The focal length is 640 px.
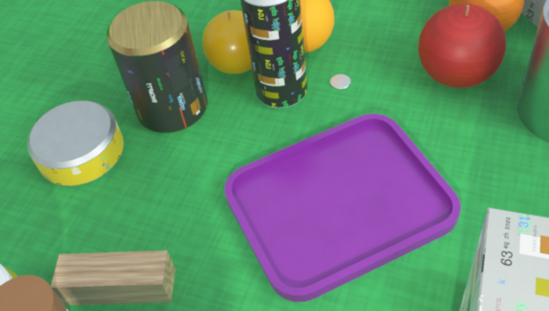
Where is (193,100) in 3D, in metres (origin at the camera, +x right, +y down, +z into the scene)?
(-0.078, -0.053, 0.617)

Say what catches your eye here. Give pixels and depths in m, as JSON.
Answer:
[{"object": "can", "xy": [158, 65], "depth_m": 0.565}, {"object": "block", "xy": [114, 278], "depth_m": 0.502}, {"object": "coin", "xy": [340, 81], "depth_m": 0.655}]

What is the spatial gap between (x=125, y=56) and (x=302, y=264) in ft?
0.771

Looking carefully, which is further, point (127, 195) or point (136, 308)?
point (127, 195)

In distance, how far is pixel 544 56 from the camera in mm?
532

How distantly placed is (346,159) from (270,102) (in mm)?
100

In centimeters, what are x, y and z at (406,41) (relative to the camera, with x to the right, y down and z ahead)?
(14.2, -12.3, 68.7)

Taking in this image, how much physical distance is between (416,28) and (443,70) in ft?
0.380

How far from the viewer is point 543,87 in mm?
549

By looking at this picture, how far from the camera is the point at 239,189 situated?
0.580 metres

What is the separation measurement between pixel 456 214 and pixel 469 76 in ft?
0.466

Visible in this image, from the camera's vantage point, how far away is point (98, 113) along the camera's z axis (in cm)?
61.5

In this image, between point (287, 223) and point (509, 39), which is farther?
point (509, 39)

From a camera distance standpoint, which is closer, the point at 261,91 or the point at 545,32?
the point at 545,32

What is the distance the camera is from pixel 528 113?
58.4cm

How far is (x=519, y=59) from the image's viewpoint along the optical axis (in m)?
0.653

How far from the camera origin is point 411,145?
58.1 cm

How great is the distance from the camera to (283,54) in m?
0.585
